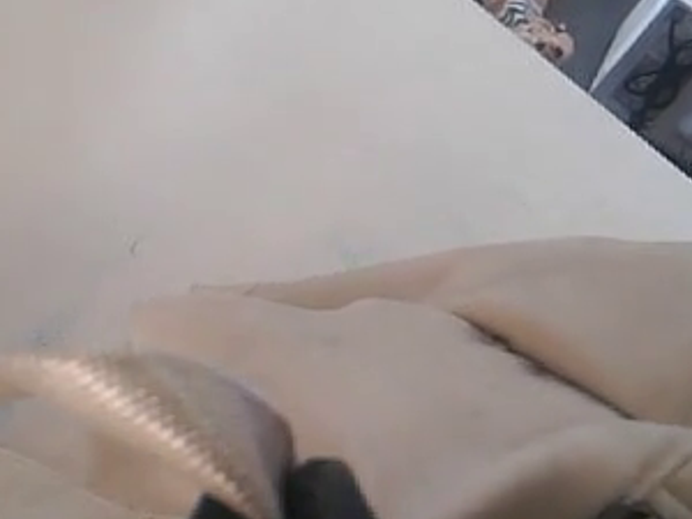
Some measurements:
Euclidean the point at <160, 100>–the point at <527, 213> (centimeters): 22
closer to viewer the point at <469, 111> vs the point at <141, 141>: point at <141, 141>
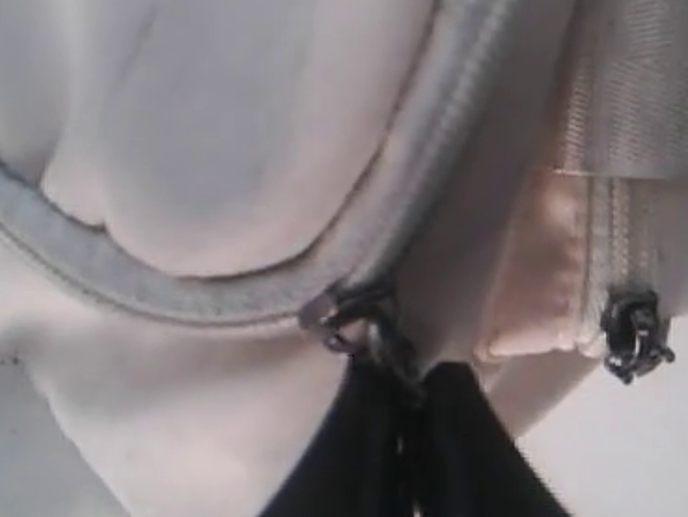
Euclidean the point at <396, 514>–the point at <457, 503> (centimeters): 2
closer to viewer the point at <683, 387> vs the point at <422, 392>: point at <422, 392>
